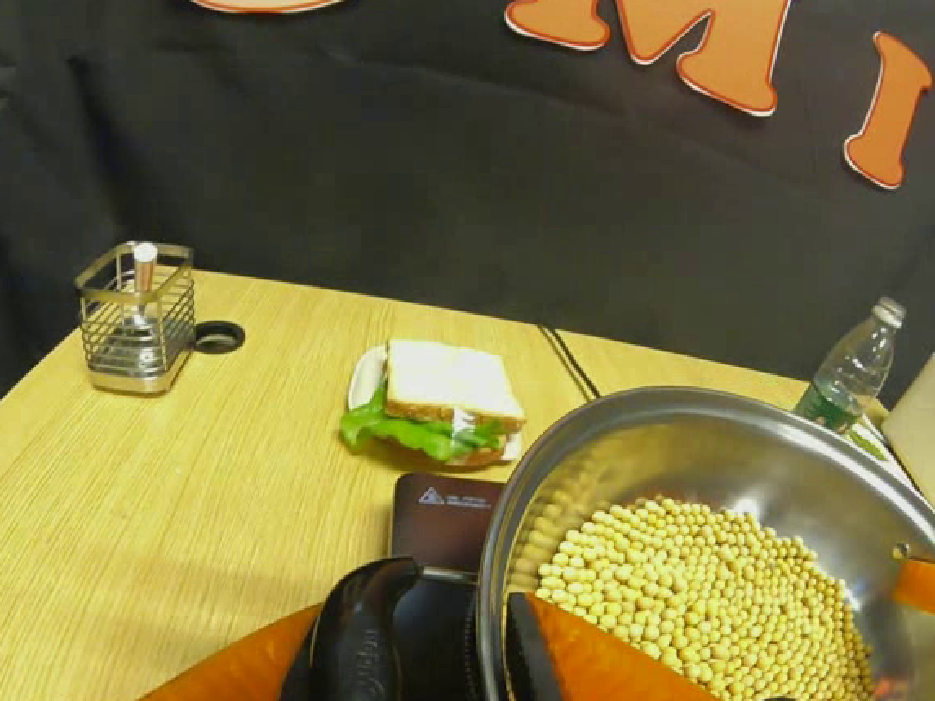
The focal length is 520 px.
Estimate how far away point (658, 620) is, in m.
0.187
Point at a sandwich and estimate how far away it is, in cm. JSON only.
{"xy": [446, 411], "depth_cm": 39.9}
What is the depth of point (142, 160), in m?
0.573
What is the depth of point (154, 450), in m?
0.357
